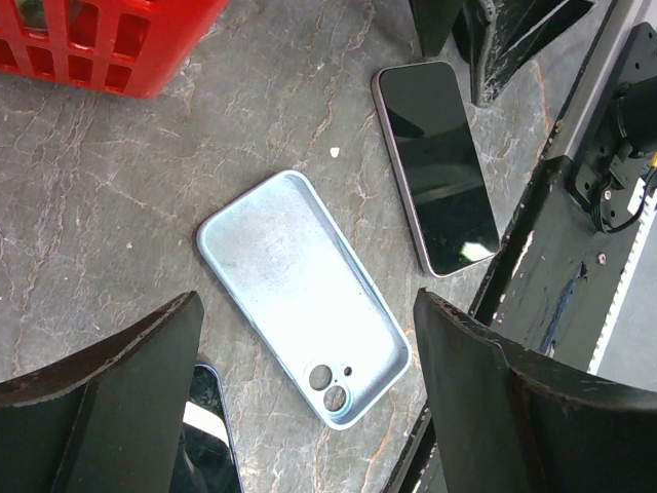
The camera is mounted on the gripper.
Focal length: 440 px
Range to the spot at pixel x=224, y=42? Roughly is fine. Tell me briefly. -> The depth of the spot at pixel x=224, y=42 is 26 cm.
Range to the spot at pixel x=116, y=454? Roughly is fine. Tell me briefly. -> The depth of the spot at pixel x=116, y=454 is 8 cm.
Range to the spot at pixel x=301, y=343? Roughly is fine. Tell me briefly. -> The depth of the spot at pixel x=301, y=343 is 27 cm.
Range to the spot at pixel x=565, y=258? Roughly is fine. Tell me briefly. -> The depth of the spot at pixel x=565, y=258 is 37 cm.
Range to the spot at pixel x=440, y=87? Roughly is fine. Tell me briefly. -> The depth of the spot at pixel x=440, y=87 is 32 cm.
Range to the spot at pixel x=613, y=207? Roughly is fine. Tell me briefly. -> The depth of the spot at pixel x=613, y=207 is 39 cm.
